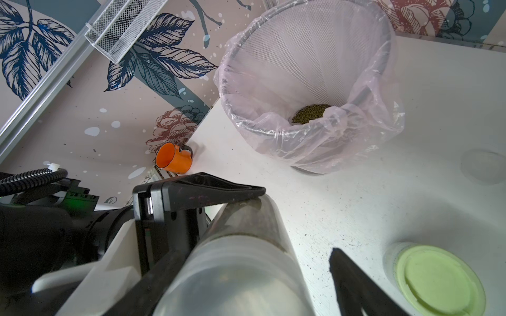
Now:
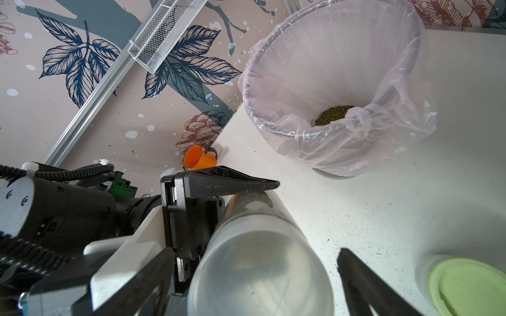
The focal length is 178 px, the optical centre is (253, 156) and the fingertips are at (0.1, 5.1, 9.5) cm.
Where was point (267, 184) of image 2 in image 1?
[254, 191]
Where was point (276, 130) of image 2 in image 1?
[255, 128]
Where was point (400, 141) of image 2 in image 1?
[371, 139]
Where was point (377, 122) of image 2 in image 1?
[353, 122]
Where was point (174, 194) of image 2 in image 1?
[150, 205]
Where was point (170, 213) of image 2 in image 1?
[145, 230]
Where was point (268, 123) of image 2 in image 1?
[247, 121]
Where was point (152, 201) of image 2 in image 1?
[121, 214]
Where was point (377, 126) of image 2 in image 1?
[352, 126]
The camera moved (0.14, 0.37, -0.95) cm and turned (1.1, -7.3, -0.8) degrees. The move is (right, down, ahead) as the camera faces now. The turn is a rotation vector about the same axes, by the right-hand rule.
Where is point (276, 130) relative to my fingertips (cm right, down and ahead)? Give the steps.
In image 1: (255, 128)
Lens distortion: small
Corrected for the turn = (255, 128) rotated by (-1.1, 7.3, 0.8) degrees = (278, 131)
Disparity in x = 278 - 276 = 2 px, too small to triangulate
Depth by eye ~ 24.4 cm
Right of the camera ~ 3.2 cm
Down from the camera ~ -3.3 cm
From the fingertips = (right, down, depth) - fingertips = (3.2, -3.3, 24.4) - (0.1, 5.1, 9.5) = (3.1, -8.4, 14.9) cm
If I closed now, would that point be between the fingertips? no
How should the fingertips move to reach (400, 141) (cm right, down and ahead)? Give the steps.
In image 1: (371, 139)
Lens distortion: small
Corrected for the turn = (371, 139) rotated by (-1.1, 7.3, 0.8) degrees = (407, 143)
Disparity in x = 407 - 400 = 7 px, too small to triangulate
Depth by eye ~ 22.1 cm
Right of the camera = (x - centre x) * depth / focal length = (400 - 253) * 22.1 / 178 = 18.3 cm
Down from the camera = (y - centre y) * depth / focal length = (141 - 156) * 22.1 / 178 = -1.9 cm
From the fingertips = (right, down, depth) - fingertips = (18.3, -1.9, 22.1) - (0.1, 5.1, 9.5) = (18.2, -7.0, 12.6) cm
If I closed now, would that point be between the fingertips? no
